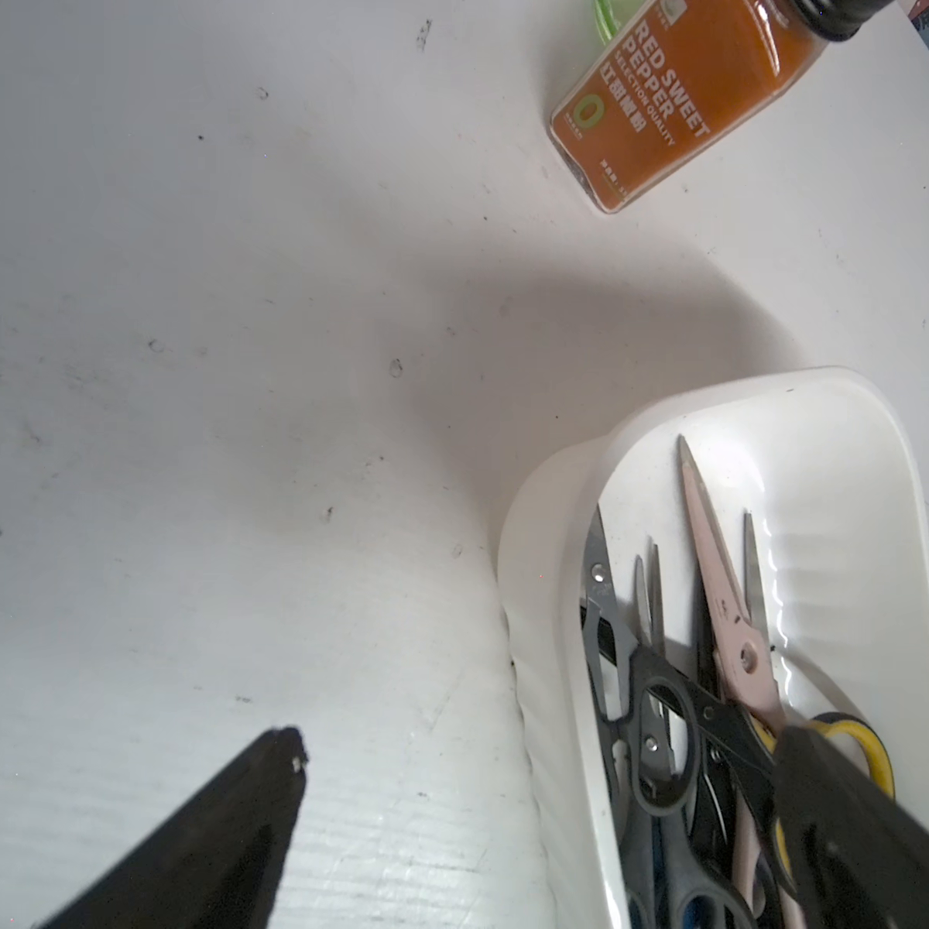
Operator: What's the straight-line gap from fingertip to the orange spice bottle located at [701, 59]? I need it in inches.
Robot: 6.7
